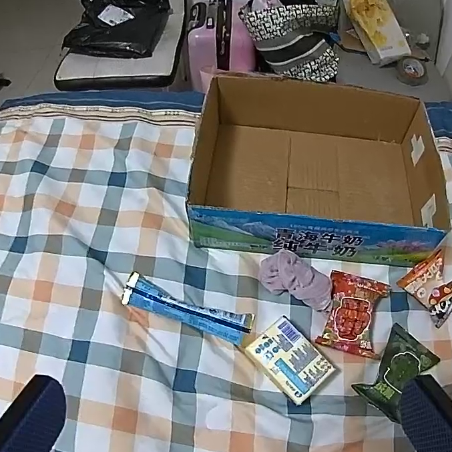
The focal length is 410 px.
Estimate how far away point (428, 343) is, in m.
0.518
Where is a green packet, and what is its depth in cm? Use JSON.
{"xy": [406, 356], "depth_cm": 50.0}
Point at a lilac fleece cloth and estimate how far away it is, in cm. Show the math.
Pixel: (284, 272)
Endpoints: (263, 259), (330, 303)
Apparent size = sqrt((330 - 263)**2 + (303 - 259)**2) = 80 px
Physical size ~ 10.8 cm
Distance = focal length * physical size / apparent size = 410 * 10.8 / 80 = 55.4 cm
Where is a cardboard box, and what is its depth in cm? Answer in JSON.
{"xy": [302, 166], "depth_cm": 64.0}
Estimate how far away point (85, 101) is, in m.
0.716
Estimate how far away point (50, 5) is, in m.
2.118
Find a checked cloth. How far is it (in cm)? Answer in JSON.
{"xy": [177, 438], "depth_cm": 45.3}
